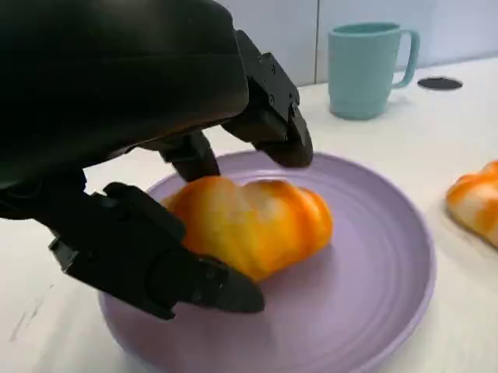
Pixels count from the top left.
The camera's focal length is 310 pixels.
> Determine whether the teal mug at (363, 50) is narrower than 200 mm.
yes
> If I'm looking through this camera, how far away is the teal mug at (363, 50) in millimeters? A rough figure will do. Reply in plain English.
The depth is 316 mm.
